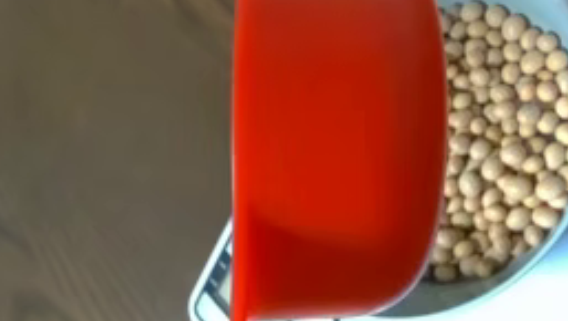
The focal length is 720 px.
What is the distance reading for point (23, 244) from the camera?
0.456 metres

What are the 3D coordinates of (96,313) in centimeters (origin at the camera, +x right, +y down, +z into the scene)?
(-10.9, 8.9, 40.6)

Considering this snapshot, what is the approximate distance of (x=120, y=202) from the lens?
40.5 cm

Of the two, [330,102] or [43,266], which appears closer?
[330,102]

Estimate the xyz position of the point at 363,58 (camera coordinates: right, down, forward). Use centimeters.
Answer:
(1.0, -1.3, 9.5)

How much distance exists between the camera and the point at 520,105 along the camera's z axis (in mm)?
230

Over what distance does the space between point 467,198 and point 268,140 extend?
158 millimetres

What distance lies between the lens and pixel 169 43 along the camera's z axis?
0.398m

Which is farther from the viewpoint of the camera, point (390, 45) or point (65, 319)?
point (65, 319)

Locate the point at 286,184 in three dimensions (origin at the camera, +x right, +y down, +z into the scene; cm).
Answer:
(0.0, 0.3, 8.9)

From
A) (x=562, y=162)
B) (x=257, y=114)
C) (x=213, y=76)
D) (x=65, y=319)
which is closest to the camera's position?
(x=257, y=114)

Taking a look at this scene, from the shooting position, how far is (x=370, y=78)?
0.310ft

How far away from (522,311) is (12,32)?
0.398m

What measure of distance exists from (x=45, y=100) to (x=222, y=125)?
6.13 inches

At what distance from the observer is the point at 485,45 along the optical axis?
0.782 ft

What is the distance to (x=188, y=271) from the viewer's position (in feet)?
1.204

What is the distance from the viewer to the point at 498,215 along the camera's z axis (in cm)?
23.0

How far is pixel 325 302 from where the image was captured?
94 mm

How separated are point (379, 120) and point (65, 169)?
377mm

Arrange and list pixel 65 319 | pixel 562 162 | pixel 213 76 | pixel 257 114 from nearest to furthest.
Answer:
pixel 257 114 → pixel 562 162 → pixel 213 76 → pixel 65 319

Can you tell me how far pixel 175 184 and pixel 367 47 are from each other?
0.969 feet

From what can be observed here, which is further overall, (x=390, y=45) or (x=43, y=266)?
(x=43, y=266)
